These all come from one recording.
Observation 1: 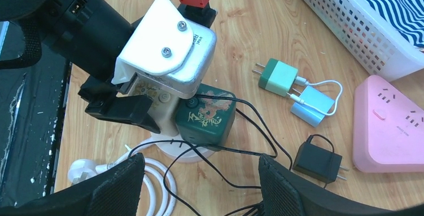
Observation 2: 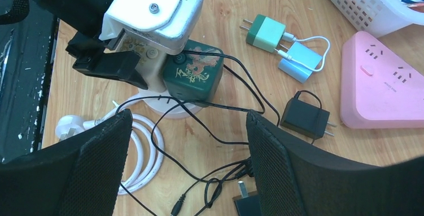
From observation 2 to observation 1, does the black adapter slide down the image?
Yes
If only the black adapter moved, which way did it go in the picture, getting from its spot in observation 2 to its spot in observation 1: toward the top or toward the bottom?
Toward the bottom
